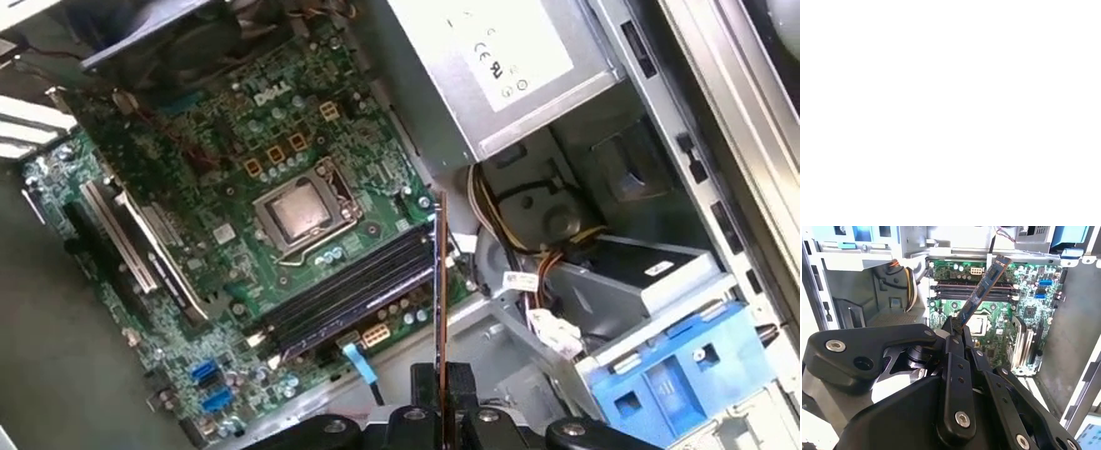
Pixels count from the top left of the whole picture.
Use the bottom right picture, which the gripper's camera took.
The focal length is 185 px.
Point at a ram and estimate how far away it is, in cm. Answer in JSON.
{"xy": [985, 286], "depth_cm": 14.0}
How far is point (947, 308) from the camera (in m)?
0.366
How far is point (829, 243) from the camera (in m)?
0.187
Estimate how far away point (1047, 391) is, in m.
0.383
